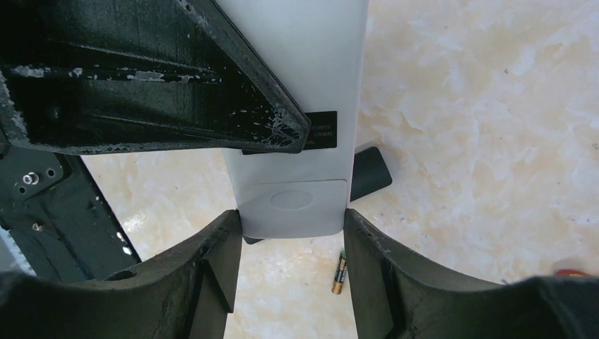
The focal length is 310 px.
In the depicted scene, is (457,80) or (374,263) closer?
(374,263)

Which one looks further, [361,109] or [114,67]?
[361,109]

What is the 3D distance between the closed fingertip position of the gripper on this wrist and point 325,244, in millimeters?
162

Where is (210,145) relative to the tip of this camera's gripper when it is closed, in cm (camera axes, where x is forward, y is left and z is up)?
(-5.1, 2.5, 2.9)

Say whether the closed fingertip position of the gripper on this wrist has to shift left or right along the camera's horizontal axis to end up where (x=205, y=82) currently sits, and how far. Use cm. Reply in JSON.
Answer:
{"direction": "left", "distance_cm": 2.2}

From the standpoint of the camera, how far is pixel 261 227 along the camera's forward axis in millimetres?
142

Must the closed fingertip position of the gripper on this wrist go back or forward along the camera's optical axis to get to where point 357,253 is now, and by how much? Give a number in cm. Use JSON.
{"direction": "back", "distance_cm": 3.5}

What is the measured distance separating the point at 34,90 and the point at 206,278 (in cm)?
6.5

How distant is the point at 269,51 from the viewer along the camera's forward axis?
0.090 metres

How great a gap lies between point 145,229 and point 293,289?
16.7 cm

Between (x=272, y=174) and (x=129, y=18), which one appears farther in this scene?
(x=272, y=174)

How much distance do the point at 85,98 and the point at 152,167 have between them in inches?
9.61

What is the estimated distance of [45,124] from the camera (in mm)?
80

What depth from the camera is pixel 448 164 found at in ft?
0.903

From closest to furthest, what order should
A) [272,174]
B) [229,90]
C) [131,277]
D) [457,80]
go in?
1. [131,277]
2. [229,90]
3. [272,174]
4. [457,80]

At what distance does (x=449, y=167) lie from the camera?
275 millimetres

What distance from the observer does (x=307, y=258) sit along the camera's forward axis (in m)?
0.304

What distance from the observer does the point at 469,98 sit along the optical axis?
264 mm

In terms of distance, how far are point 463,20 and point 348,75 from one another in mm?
222

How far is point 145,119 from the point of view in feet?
0.295

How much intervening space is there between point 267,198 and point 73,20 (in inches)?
3.37

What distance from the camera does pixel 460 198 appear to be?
27.9 centimetres

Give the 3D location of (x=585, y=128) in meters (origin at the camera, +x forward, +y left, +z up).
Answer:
(0.258, -0.244, 0.037)

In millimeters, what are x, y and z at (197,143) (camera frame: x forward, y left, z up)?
(96, 32, 9)

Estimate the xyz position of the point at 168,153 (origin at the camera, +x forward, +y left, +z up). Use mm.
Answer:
(304, 131, 18)

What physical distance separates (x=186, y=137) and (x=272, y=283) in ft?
0.827

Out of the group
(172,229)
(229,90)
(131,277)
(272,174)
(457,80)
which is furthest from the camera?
(172,229)
